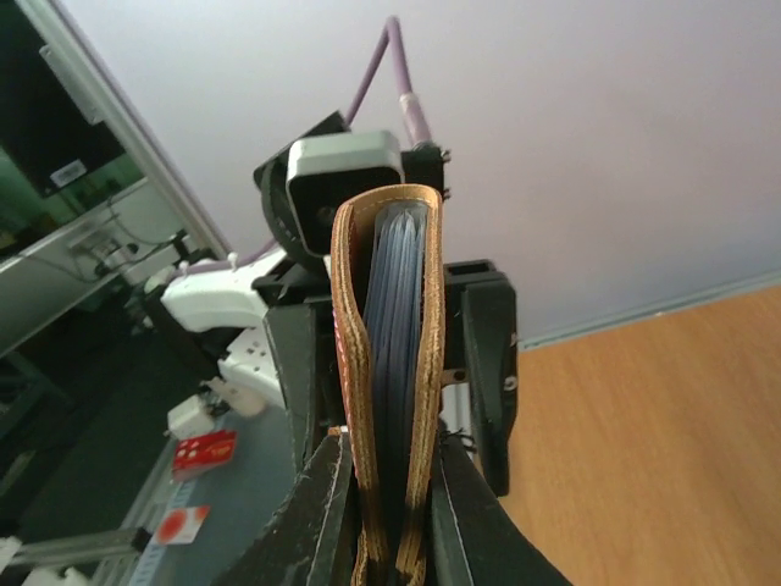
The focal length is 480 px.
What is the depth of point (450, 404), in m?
0.680
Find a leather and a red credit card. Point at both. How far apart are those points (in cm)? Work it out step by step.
Leather: pixel (410, 562), depth ≈ 7.5 cm
Red credit card: pixel (199, 454), depth ≈ 77.7 cm
Gap across the image ≈ 38.3 cm
Depth gap = 77.7 − 7.5 = 70.2 cm
Straight-line distance = √(gap across the image² + depth gap²) = √(38.3² + 70.2²) = 80.0 cm
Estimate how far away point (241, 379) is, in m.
0.522
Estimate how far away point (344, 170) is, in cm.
16.7
